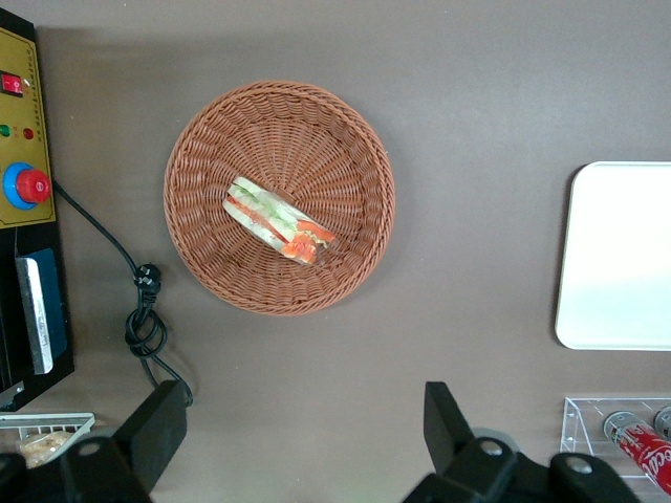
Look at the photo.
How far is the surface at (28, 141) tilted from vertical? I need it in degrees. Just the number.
3
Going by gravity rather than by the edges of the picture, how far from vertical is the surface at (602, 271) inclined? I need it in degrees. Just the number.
89
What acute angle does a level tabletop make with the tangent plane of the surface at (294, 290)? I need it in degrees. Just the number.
52
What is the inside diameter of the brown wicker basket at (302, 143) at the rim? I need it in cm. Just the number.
27.3
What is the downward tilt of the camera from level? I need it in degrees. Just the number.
79
